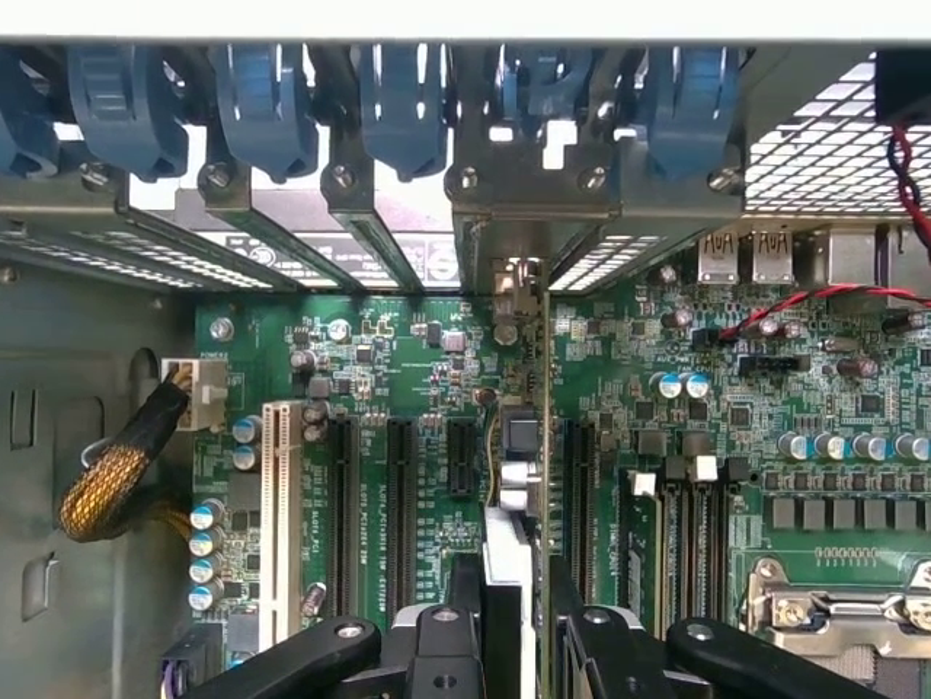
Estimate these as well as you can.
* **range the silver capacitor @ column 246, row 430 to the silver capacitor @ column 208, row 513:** 3.1 cm.
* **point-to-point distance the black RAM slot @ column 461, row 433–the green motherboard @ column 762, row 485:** 10.8 cm.
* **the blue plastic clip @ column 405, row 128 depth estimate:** 8.1 cm.
